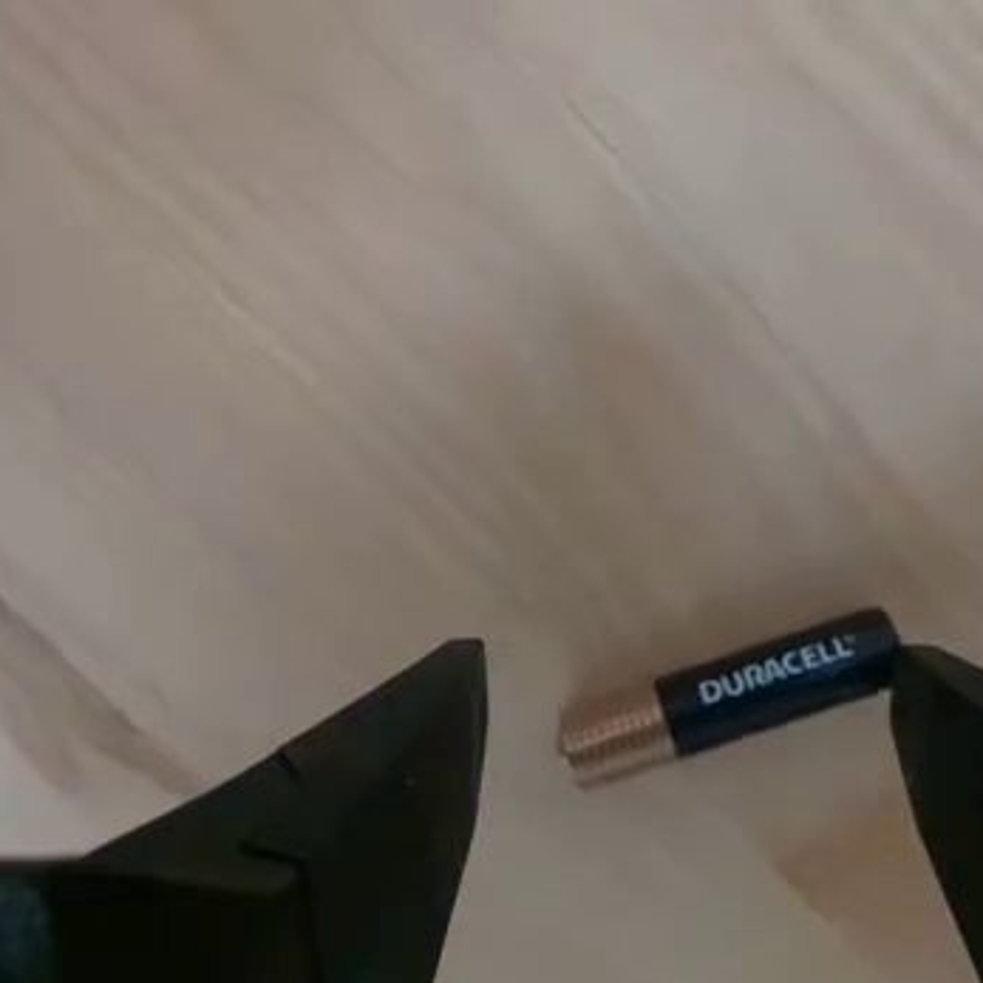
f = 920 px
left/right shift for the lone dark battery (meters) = right by 0.005
